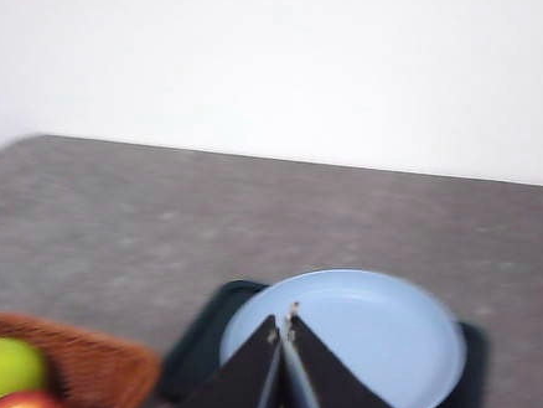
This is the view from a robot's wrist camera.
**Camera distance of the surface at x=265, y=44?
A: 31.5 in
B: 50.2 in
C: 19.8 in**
A

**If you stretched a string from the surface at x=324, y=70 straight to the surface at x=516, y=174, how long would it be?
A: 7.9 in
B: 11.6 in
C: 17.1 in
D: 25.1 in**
B

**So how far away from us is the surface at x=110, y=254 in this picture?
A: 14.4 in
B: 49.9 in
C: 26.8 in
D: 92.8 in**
C

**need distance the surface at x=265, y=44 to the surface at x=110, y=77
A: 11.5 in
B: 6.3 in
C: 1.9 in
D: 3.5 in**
A

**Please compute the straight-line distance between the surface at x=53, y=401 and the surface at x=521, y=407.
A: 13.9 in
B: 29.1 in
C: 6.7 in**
A

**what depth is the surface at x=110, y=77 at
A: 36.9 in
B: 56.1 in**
A

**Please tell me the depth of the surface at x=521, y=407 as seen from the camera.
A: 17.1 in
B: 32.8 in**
A

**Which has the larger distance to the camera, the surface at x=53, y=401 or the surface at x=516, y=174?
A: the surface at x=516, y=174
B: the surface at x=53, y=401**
A

